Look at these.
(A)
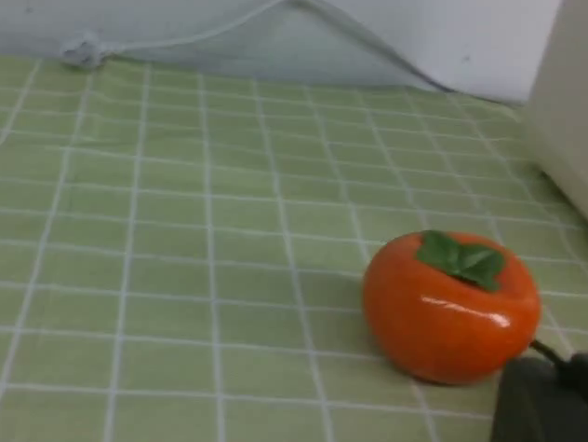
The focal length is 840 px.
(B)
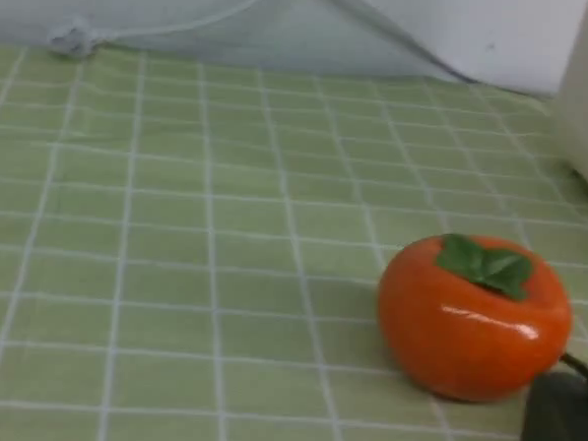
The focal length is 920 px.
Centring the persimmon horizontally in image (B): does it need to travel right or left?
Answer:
Left
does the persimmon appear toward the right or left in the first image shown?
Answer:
Right
